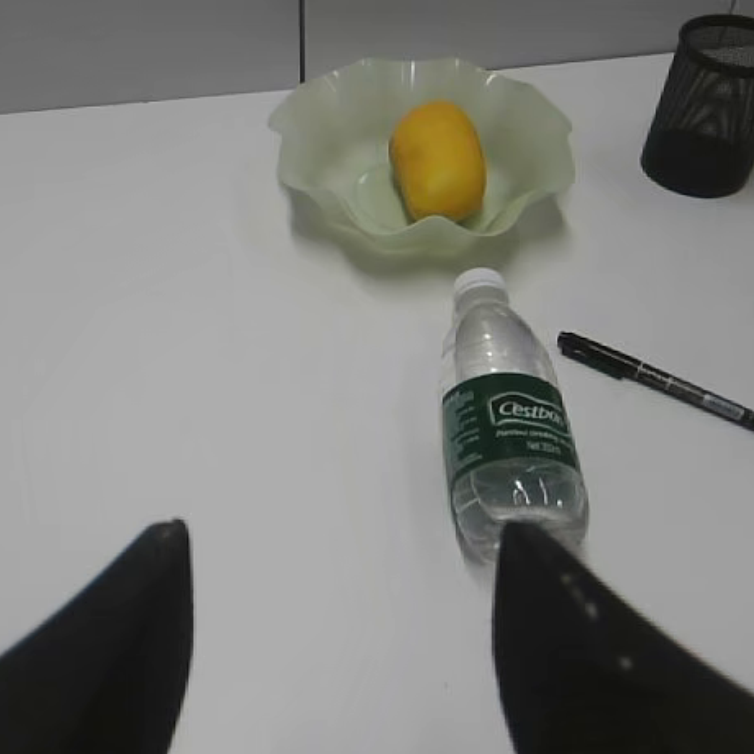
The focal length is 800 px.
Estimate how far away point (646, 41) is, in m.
0.732
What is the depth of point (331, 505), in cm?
41.0
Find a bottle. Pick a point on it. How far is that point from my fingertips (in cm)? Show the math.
Where the fingertips would meet: at (338, 575), depth: about 12.0 cm
Bottle: at (510, 454), depth: about 34.3 cm
Ahead = object depth - fingertip depth = 34.3 - 12.0 = 22.3 cm
Right of the fingertips: about 7.7 cm
Down from the fingertips: about 0.7 cm
Straight-line distance = sqrt(ahead^2 + right^2 + down^2) = sqrt(22.3^2 + 7.7^2 + 0.7^2) = 23.6 cm
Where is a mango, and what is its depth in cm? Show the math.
Pixel: (438, 159)
Edge pixels: (395, 176), (481, 150)
Size in the image = sqrt((481 - 395)^2 + (176 - 150)^2) = 90 px
Actual size: about 6.1 cm
Distance = focal length * actual size / size in the image = 800 * 6.1 / 90 = 54.2 cm
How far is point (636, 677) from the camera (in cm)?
7.7
